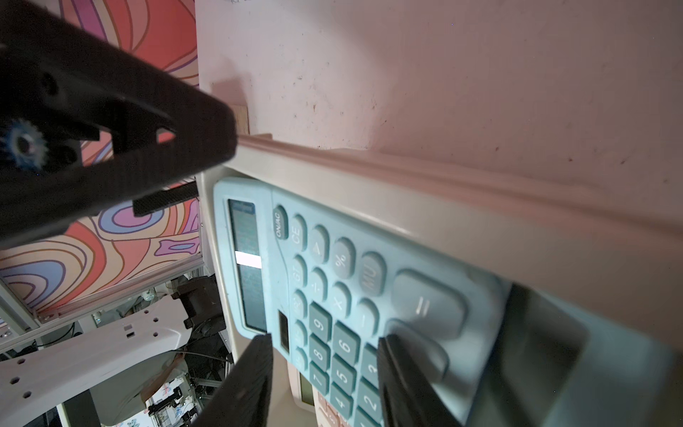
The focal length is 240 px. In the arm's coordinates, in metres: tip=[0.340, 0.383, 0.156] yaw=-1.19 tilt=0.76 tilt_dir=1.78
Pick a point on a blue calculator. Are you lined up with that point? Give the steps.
Blue calculator: at (332, 266)
Where the gripper would land, going straight down: (355, 327)
Error right in the picture ≈ -0.012 m
Error up in the picture ≈ 0.024 m
Picture right, in the arm's axes = (cos(yaw), sin(yaw)) = (cos(-1.19), sin(-1.19)) = (0.372, -0.928)
Picture up, in the arm's axes = (-sin(yaw), cos(yaw)) = (0.928, 0.372)
Move = error right × picture right + error up × picture up = -0.012 × (0.372, -0.928) + 0.024 × (0.928, 0.372) = (0.018, 0.020) m
Goal = tip + move = (0.340, 0.383) + (0.018, 0.020) = (0.358, 0.403) m
Length of the move = √(0.018² + 0.020²) = 0.027 m
Lined up (within 0.02 m)? 0.027 ≥ 0.02, so no
